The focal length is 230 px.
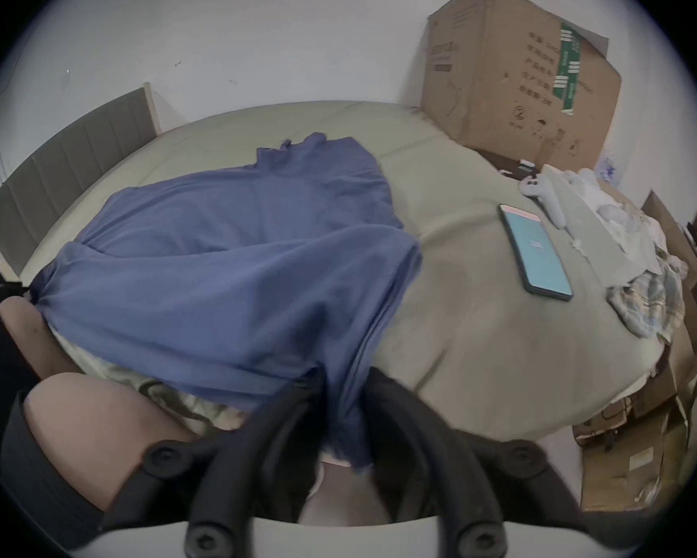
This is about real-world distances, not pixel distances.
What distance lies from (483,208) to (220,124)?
908 millimetres

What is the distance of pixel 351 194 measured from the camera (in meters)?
0.257

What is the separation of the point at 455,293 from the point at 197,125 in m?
1.204

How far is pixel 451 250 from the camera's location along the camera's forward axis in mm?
221

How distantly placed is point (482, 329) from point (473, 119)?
54.9 centimetres

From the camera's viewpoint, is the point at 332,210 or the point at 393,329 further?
the point at 332,210

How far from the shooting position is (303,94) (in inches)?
32.83

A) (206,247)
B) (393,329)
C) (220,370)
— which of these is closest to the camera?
(220,370)

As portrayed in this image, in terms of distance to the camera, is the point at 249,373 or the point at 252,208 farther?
the point at 252,208

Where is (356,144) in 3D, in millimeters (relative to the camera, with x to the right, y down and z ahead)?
(16, -246, 365)

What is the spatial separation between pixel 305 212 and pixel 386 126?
0.460 meters

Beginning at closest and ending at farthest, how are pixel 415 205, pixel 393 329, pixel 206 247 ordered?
pixel 393 329
pixel 206 247
pixel 415 205

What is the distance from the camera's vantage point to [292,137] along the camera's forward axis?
0.429 metres

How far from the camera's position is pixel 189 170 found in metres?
0.353

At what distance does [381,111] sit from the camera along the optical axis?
2.216 ft

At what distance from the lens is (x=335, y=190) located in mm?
262

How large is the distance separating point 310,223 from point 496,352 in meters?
0.210

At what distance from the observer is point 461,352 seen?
0.504ft

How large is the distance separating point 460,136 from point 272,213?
0.538 meters

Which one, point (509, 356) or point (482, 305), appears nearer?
point (509, 356)

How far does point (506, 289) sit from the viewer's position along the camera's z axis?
193mm

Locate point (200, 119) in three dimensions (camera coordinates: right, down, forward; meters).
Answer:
(-0.800, -0.868, 0.845)

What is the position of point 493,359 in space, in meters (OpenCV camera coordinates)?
(0.116, 0.064, 0.149)
